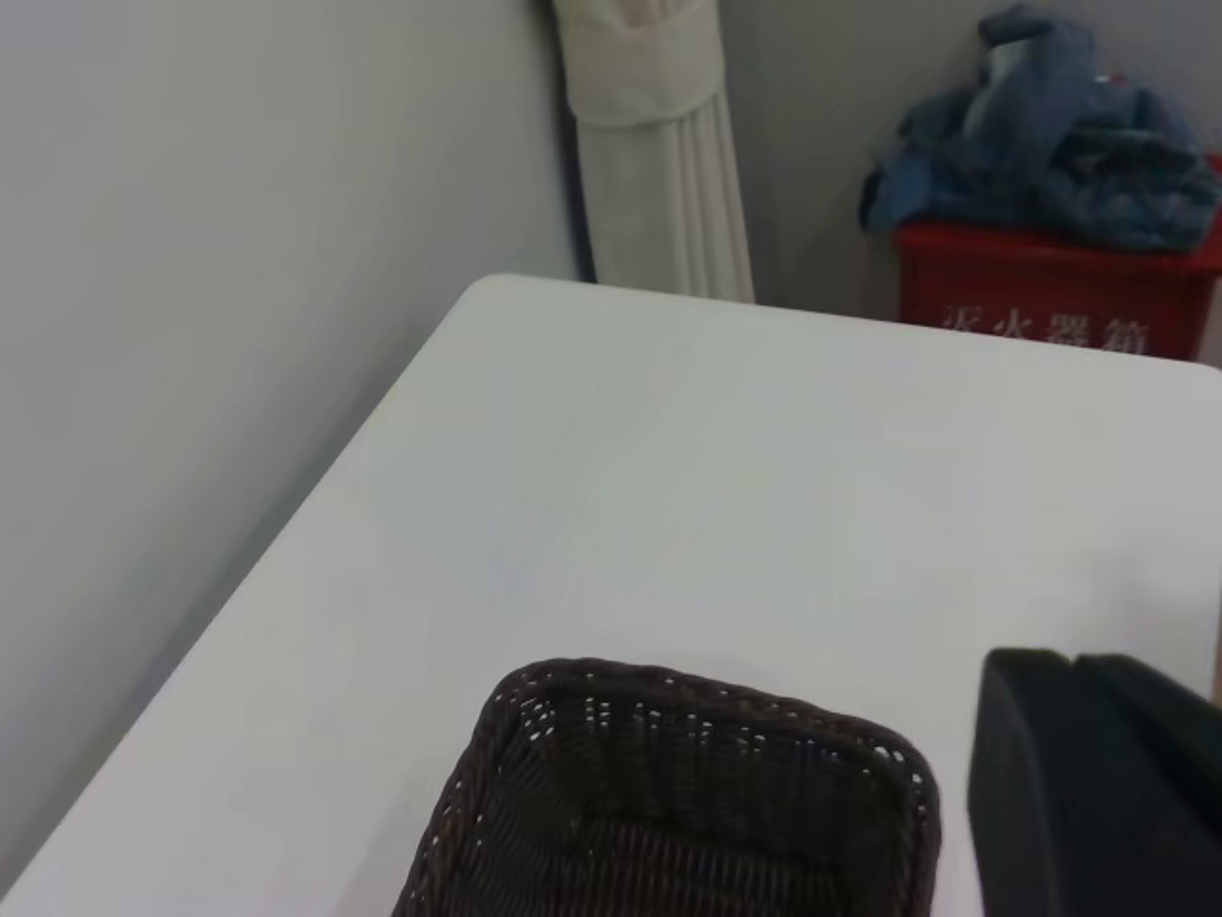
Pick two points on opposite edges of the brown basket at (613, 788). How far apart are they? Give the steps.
Actual size ≈ 20.7 cm
Edges: (445, 788), (934, 788)
Size in the image = 934 - 445 = 489 px
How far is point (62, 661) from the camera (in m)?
0.691
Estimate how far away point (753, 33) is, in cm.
109.2
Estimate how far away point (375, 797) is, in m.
0.609
